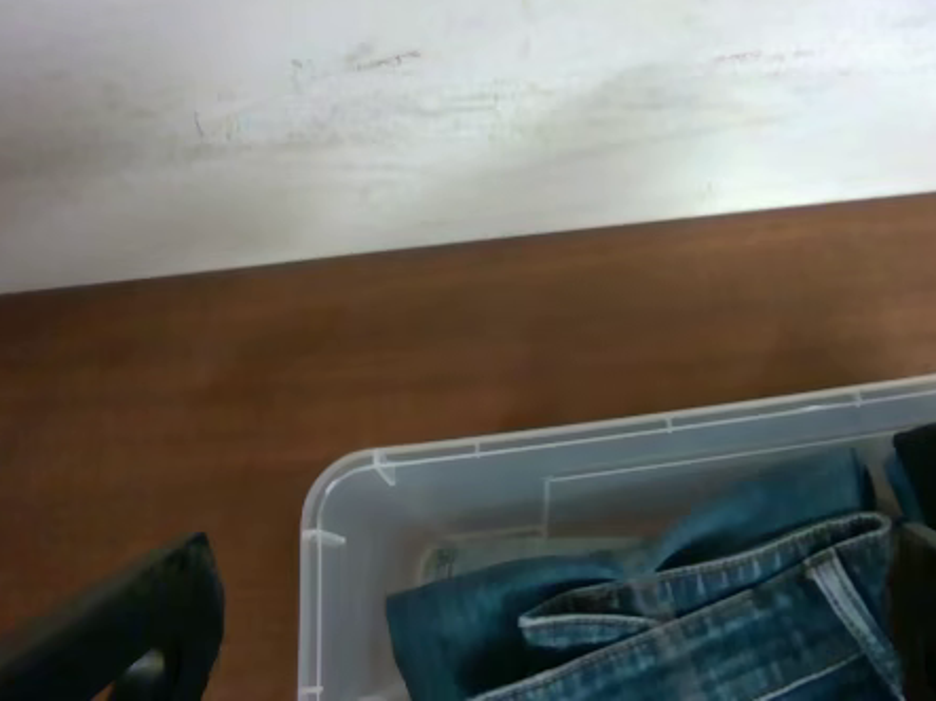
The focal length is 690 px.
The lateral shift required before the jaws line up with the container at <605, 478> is 0.023 m right.
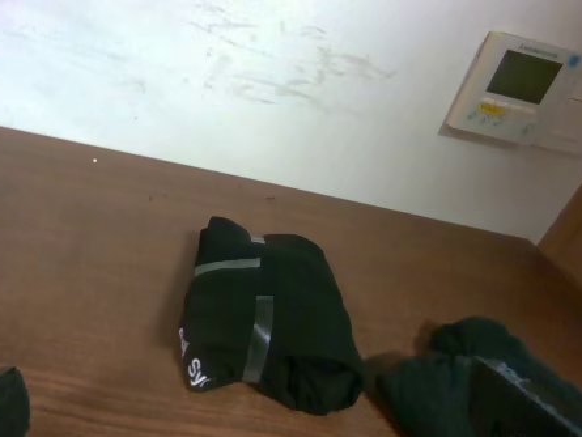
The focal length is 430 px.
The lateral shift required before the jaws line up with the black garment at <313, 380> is 0.056 m right.
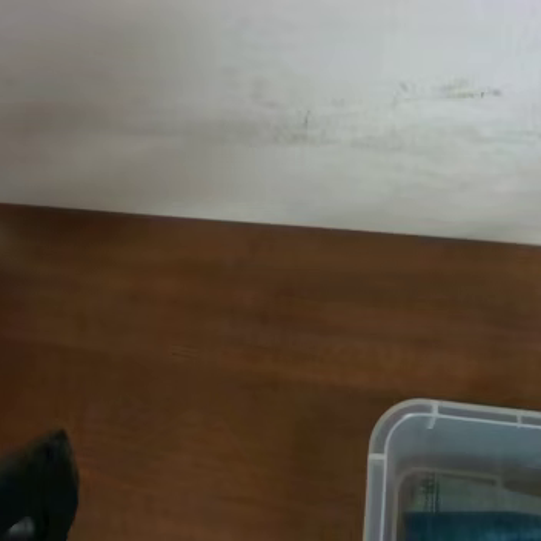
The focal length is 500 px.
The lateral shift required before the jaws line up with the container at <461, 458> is 0.089 m right.
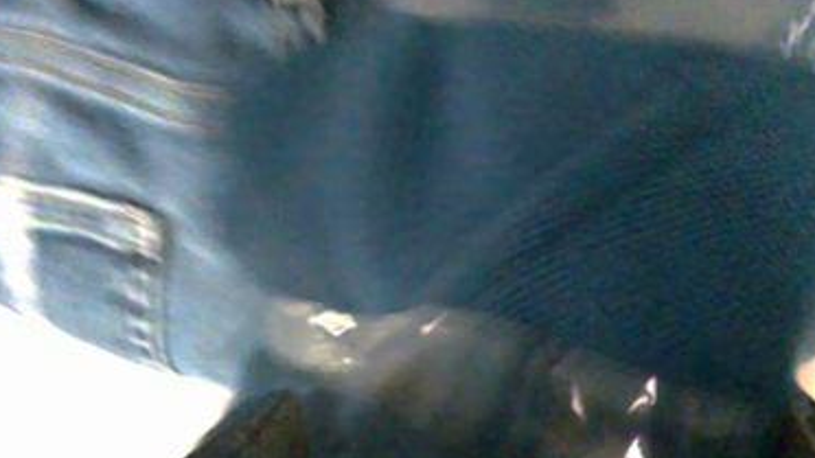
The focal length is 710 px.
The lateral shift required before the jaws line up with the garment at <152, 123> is 0.092 m left.
